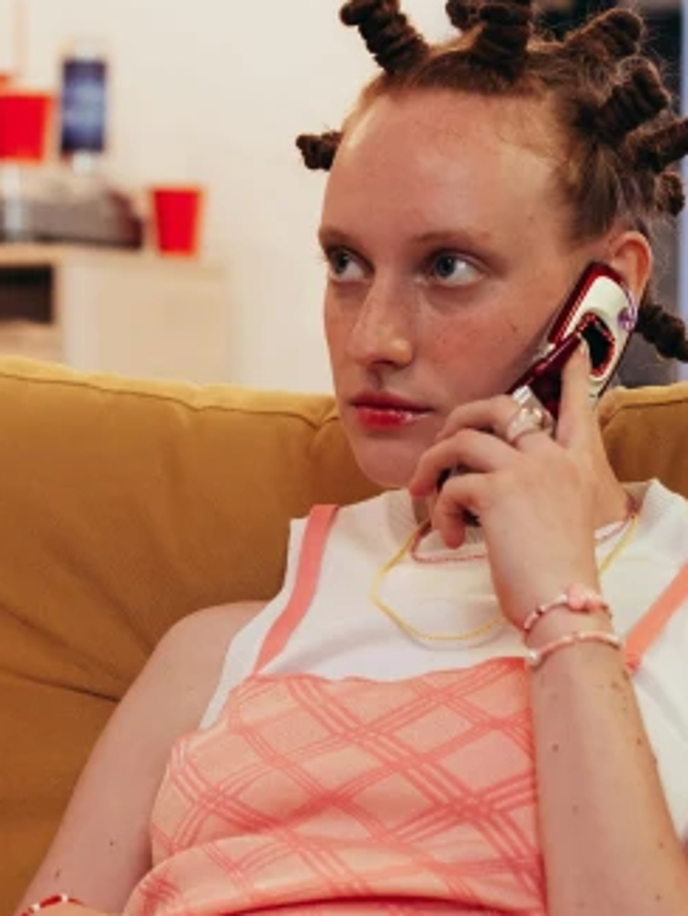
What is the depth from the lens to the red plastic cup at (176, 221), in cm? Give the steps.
Edge pixels: (176, 186), (176, 257)
Actual size parallel to the image plane ≈ 11.6 cm
Apparent size = 257 − 186 = 71 px
Focal length ≈ 2570 px
Depth = focal length × actual size / apparent size = 2570 × 11.6 / 71 = 419.9 cm
